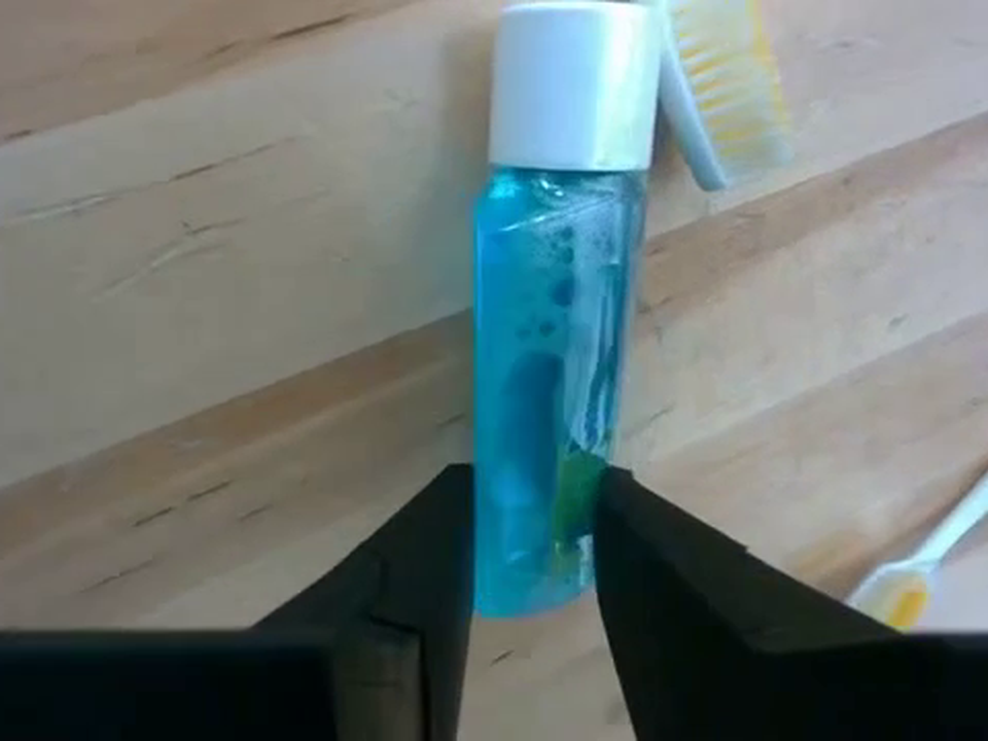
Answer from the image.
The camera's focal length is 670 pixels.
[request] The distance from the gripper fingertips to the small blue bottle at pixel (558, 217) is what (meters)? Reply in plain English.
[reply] Right now, the small blue bottle at pixel (558, 217) is 0.046 metres from the gripper tips.
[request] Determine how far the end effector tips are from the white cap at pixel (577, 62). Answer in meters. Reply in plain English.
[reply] The gap from the gripper tips to the white cap at pixel (577, 62) is around 0.064 metres.
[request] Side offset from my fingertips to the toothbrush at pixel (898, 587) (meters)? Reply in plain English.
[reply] Measured left/right from the fingertips, the toothbrush at pixel (898, 587) sits 0.097 metres to the right.
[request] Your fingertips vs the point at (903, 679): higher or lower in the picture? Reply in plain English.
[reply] In the picture, the fingertips appear higher than the point at (903, 679).
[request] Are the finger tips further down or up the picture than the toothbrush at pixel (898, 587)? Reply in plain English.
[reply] In the picture, the finger tips appear further up.
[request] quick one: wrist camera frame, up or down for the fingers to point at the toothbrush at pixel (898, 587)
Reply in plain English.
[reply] In the camera picture, the vertical way to aim at the toothbrush at pixel (898, 587) is down.
